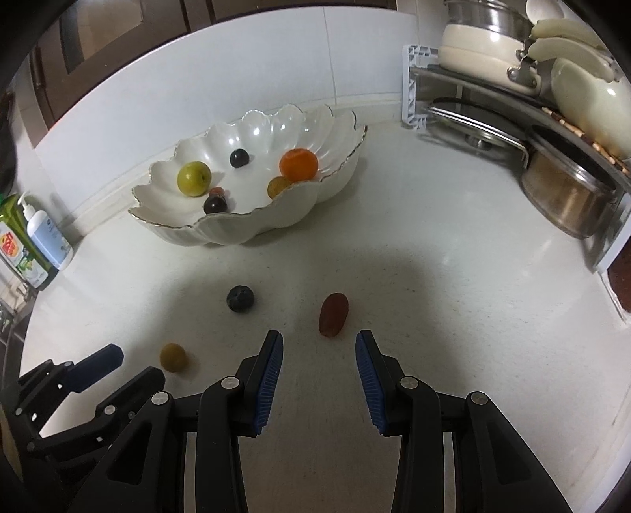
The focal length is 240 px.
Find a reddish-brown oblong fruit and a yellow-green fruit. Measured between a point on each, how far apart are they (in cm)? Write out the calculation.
Reddish-brown oblong fruit: pixel (334, 312), depth: about 16.1 cm
Yellow-green fruit: pixel (193, 177), depth: about 26.3 cm
Difference across the image: about 22.4 cm
Depth difference = 26.3 - 16.1 = 10.2 cm
Distance = sqrt(difference across the image^2 + depth difference^2) = sqrt(22.4^2 + 10.2^2) = 24.6 cm
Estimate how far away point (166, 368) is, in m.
0.15
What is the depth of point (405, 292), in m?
0.18
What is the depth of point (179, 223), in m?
0.24
